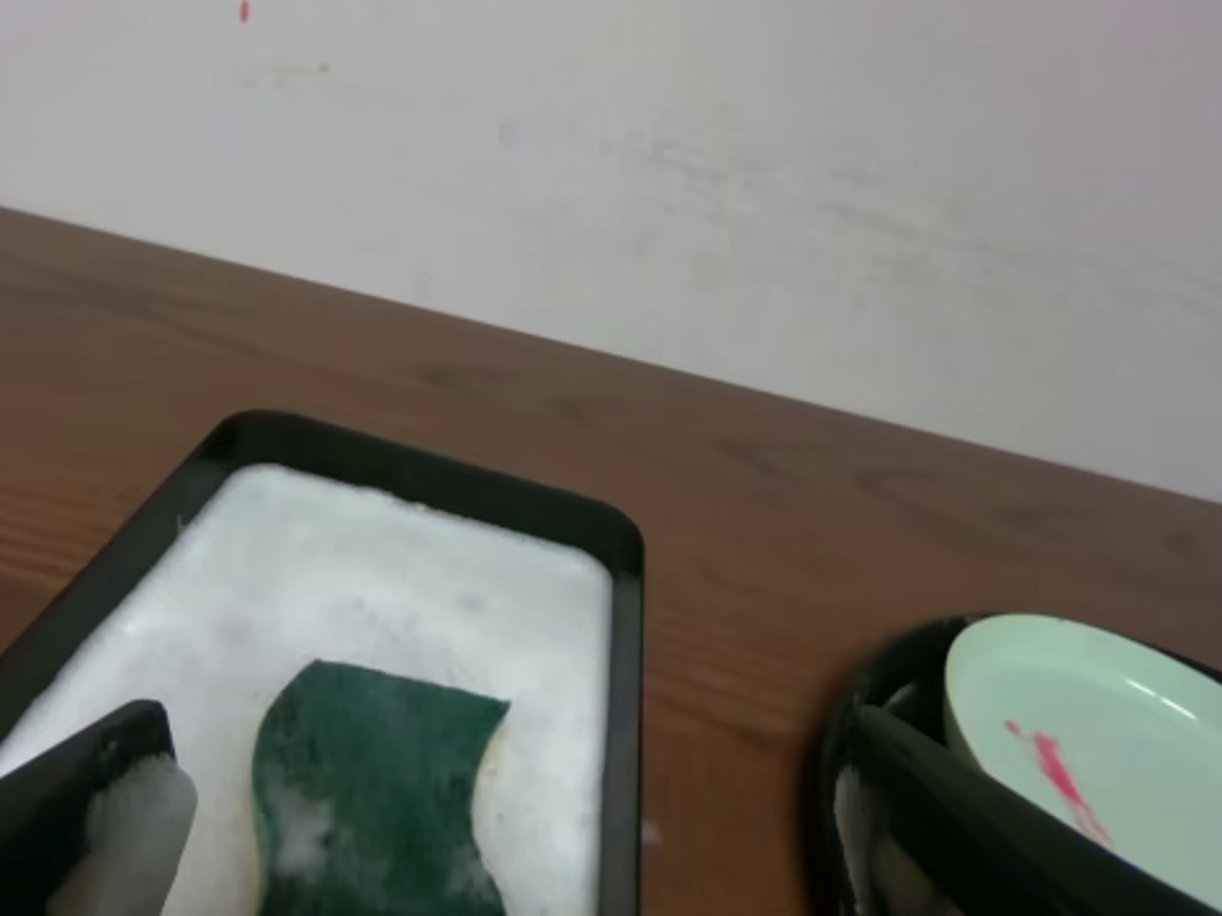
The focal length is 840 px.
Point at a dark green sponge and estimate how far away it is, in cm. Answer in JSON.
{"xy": [376, 737], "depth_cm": 25.0}
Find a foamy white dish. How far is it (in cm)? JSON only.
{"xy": [312, 569], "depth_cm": 32.5}
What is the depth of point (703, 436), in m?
0.539
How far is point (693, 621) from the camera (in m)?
0.382
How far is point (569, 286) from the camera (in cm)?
57.0
